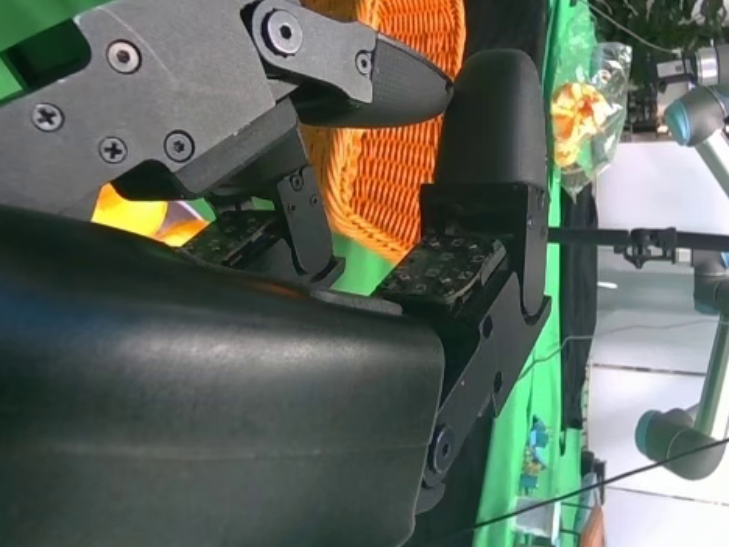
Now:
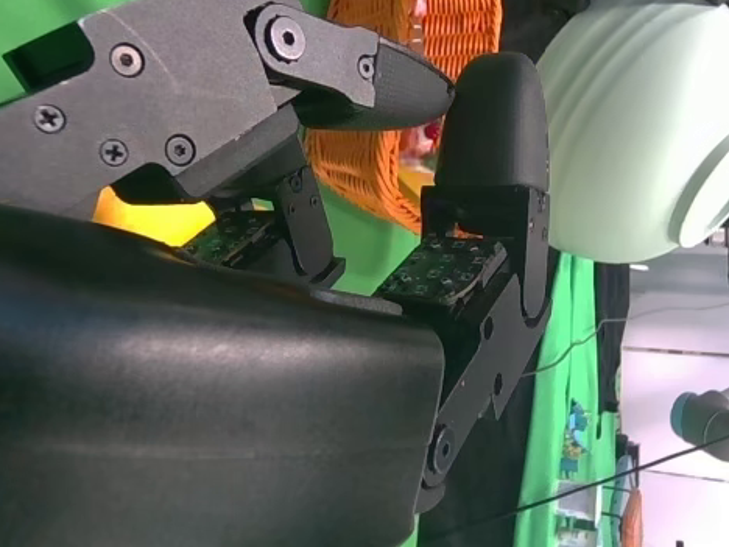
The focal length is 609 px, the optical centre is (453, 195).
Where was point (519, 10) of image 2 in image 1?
[489, 30]
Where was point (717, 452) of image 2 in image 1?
[678, 469]
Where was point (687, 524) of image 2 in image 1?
[648, 541]
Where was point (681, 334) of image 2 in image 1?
[648, 351]
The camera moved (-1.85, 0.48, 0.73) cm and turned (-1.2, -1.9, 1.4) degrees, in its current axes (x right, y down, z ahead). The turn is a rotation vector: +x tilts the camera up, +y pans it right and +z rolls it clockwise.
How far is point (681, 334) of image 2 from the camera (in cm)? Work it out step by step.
Same point in image 1: (648, 351)
Lens distortion: small
With the camera's turn undone = (648, 351) rotated by (1.2, 1.9, -1.4) degrees = (673, 334)
Parallax in x = 673 − 681 = -8 px, too small to triangulate
Depth by eye ≈ 176.2 cm
